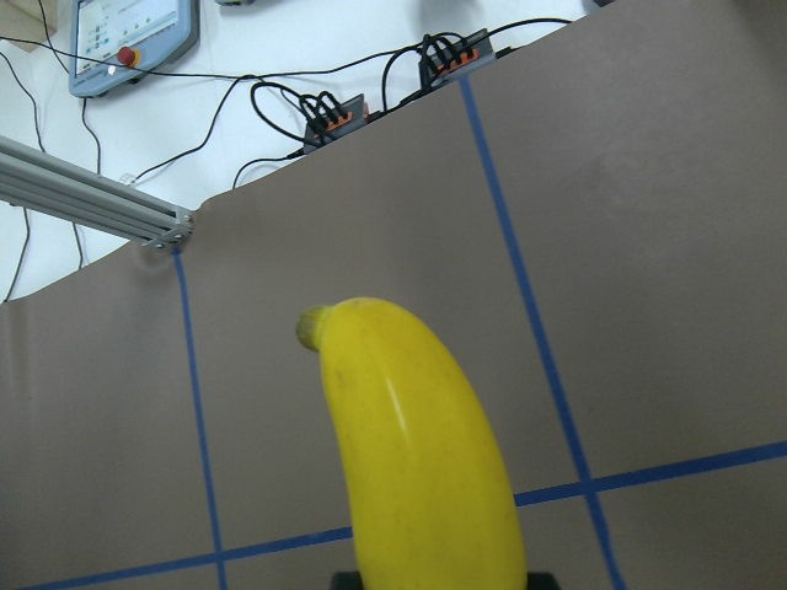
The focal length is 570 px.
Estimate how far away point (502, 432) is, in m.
0.492
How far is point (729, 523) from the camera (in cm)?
40.7
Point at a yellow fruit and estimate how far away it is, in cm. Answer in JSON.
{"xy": [435, 523], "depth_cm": 12.9}
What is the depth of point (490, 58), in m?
0.637
